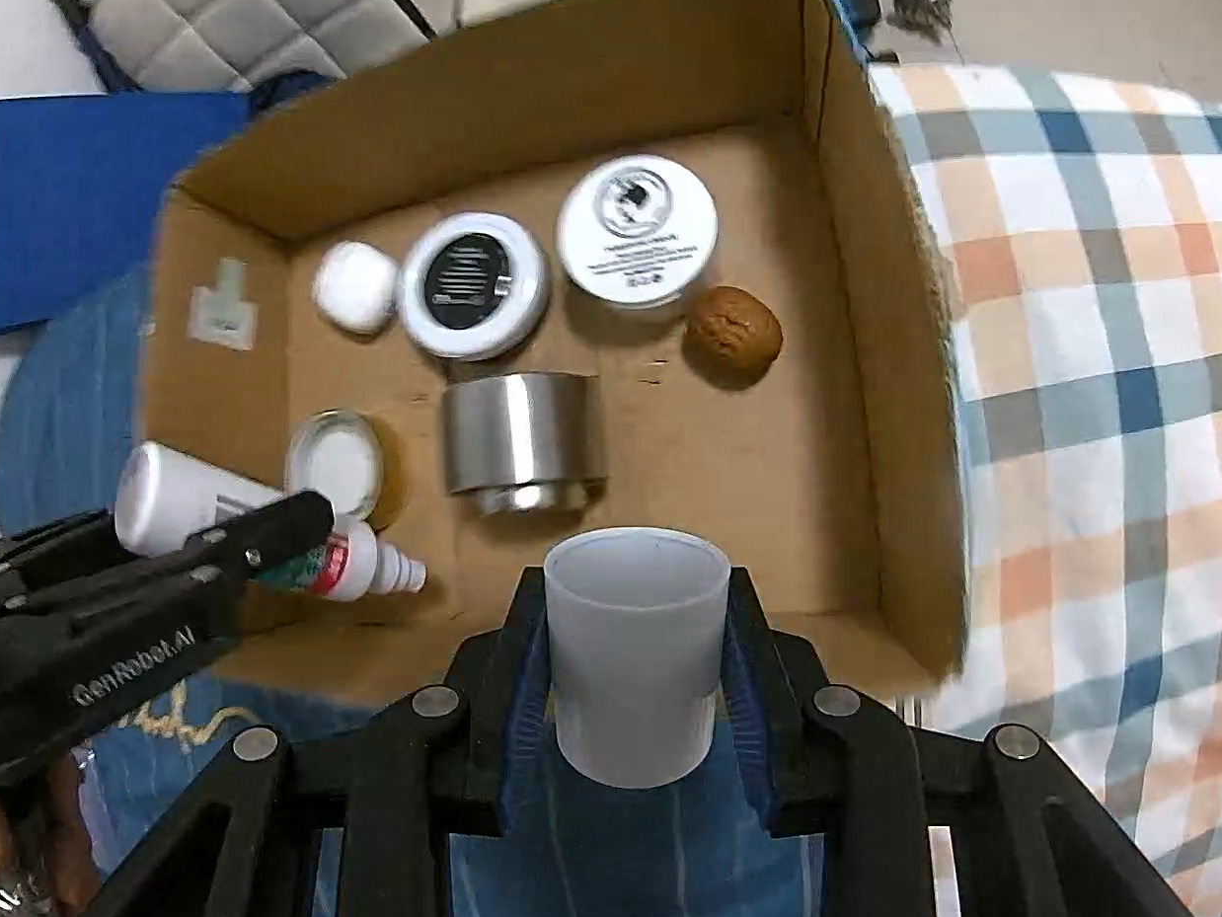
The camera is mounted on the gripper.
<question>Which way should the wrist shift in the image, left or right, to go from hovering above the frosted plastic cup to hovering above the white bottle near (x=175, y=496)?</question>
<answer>left</answer>
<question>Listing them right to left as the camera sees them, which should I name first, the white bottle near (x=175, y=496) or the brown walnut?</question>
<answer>the brown walnut</answer>
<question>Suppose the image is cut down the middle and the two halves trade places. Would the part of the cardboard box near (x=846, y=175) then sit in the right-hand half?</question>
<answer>no</answer>
